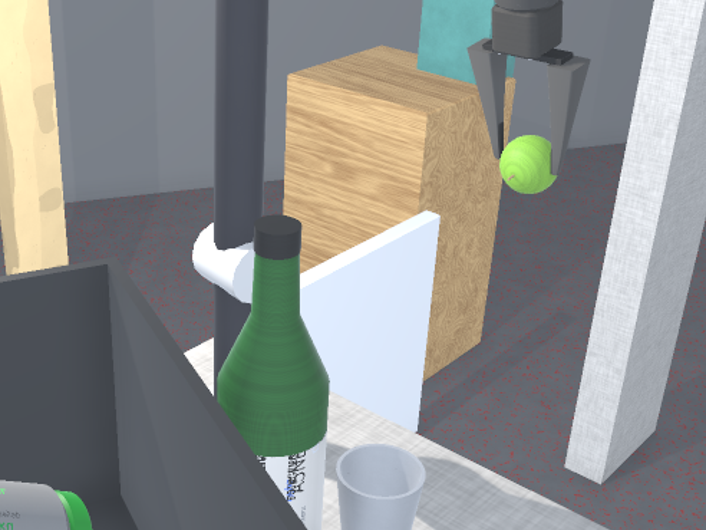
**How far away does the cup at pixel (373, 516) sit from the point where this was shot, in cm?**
77.3 centimetres

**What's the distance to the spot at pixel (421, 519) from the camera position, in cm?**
87.6 centimetres

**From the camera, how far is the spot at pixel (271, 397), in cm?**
67.7 centimetres

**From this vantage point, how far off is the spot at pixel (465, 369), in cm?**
263.0 centimetres

